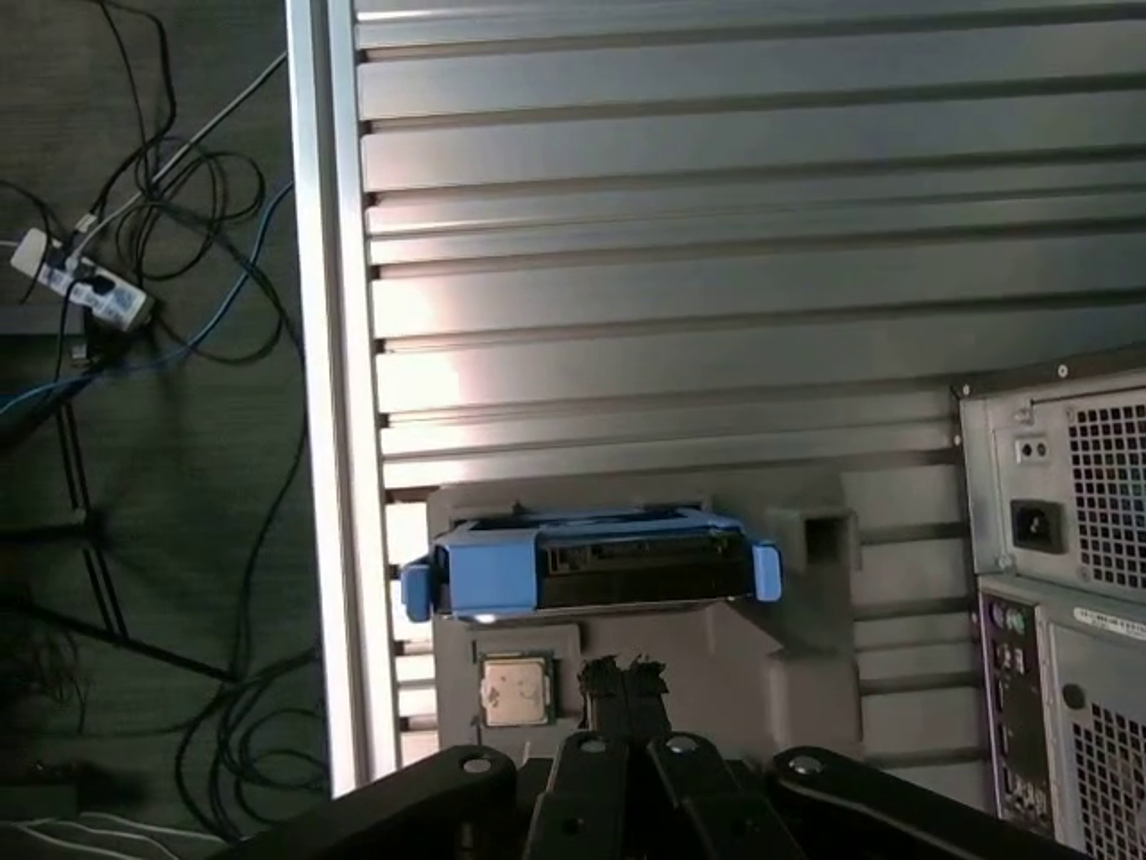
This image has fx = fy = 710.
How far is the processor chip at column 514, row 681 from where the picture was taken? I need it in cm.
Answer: 34.9 centimetres
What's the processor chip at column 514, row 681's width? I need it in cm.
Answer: 3.4 centimetres
